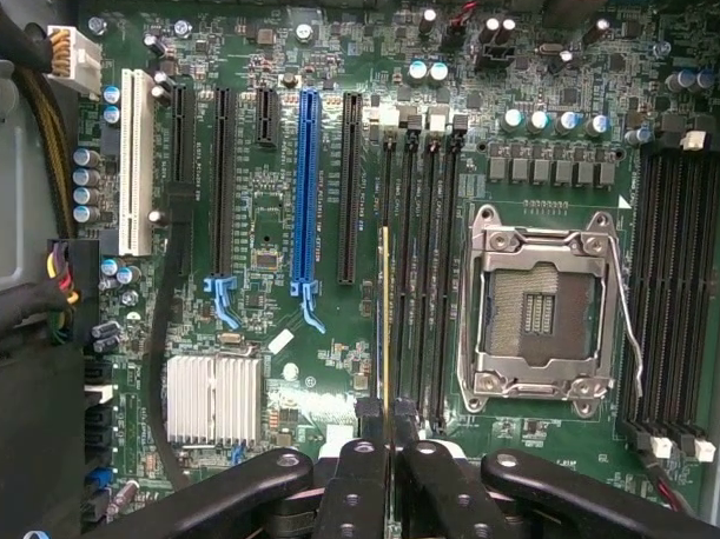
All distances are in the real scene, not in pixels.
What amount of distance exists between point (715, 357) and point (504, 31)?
0.190m

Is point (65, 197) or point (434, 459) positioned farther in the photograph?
point (65, 197)

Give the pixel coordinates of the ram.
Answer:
[384,326]

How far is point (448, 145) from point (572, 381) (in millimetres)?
130

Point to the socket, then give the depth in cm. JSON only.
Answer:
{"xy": [539, 304], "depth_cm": 22.7}

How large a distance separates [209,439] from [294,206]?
12.4cm

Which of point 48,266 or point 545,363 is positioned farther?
point 545,363

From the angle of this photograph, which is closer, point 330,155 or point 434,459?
point 434,459

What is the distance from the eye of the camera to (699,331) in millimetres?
223

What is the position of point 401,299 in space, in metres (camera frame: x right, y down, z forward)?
(0.020, 0.015, 0.227)

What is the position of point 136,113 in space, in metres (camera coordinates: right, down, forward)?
(-0.103, -0.072, 0.213)

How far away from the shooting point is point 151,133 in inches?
8.82

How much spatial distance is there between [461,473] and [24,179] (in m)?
0.219

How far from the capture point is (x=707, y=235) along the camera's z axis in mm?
222

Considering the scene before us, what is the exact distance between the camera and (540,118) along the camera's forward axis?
0.216 metres

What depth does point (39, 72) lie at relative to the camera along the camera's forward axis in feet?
0.608

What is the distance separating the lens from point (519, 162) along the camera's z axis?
0.219m

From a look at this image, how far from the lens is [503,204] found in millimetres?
225

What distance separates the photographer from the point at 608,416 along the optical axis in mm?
231
